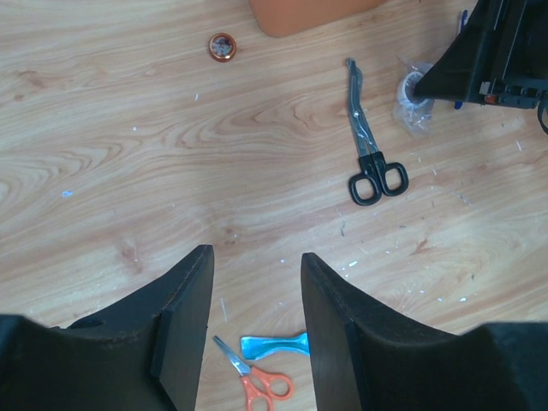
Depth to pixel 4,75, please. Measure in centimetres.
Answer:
31.3 centimeters
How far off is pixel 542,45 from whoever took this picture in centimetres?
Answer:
26.4 centimeters
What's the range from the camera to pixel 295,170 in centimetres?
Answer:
36.0 centimeters
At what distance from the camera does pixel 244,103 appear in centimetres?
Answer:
35.4 centimeters
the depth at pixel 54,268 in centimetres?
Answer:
31.3 centimeters
